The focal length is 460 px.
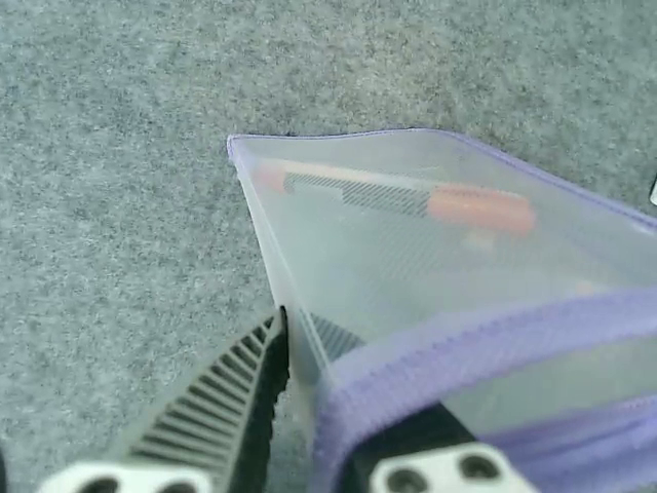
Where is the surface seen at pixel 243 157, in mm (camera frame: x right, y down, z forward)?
(-45, -48, 250)

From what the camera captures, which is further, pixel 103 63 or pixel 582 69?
pixel 582 69

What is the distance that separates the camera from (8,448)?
0.796 feet

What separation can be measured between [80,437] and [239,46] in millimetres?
233

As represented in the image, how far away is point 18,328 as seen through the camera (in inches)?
9.75

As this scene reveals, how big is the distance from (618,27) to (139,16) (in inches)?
11.92

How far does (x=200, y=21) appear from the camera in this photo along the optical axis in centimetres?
26.9

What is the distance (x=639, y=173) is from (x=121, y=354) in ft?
1.10

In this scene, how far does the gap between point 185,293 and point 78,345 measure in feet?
0.20

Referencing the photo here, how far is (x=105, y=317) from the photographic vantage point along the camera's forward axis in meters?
0.25

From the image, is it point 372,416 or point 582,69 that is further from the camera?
point 582,69

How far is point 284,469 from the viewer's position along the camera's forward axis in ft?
0.86

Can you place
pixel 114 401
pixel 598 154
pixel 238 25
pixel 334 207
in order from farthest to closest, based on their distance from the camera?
pixel 598 154 > pixel 238 25 > pixel 114 401 > pixel 334 207

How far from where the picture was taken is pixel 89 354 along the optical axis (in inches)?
9.91

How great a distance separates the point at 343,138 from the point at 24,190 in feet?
0.58

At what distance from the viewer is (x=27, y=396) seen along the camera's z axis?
24.6 cm

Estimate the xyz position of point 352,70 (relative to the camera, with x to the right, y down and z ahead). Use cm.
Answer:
(1.5, -10.6, 27.9)

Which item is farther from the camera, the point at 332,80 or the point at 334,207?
the point at 332,80

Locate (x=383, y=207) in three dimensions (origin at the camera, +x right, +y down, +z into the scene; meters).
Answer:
(0.028, -0.019, 0.232)

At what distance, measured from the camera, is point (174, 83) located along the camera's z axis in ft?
0.87

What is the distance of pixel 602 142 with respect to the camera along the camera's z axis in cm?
29.9

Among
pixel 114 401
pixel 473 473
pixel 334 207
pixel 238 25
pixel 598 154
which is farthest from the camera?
pixel 598 154

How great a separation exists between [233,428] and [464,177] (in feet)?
0.68
